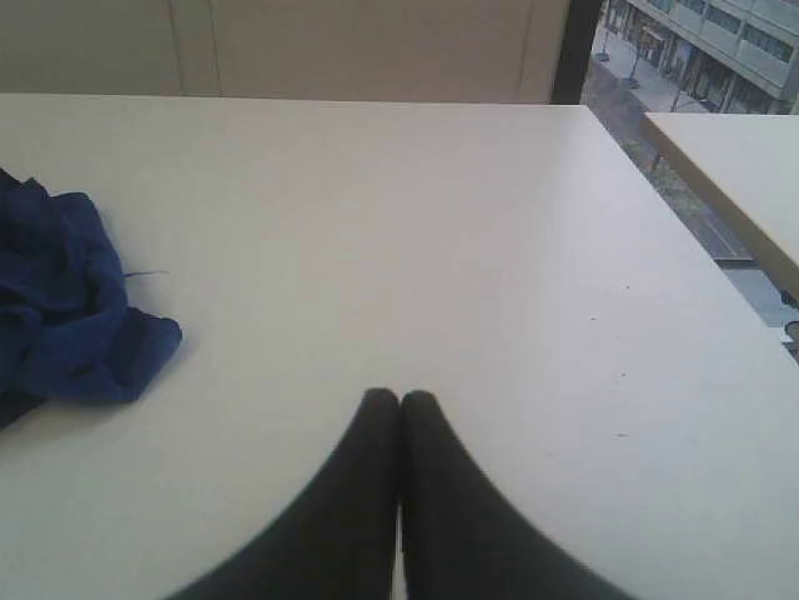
The camera is separated from the towel at (63, 314) by 14.4 in.
With respect to the gripper tips, the lateral displacement of the towel at (63, 314) is 7.6 in left.
